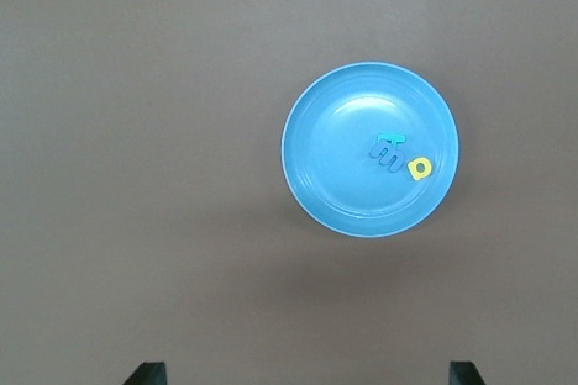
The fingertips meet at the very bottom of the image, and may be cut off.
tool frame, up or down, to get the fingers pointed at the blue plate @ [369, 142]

Up.

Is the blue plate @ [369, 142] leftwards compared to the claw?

No.

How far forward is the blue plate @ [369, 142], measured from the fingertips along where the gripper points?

~39 centimetres.

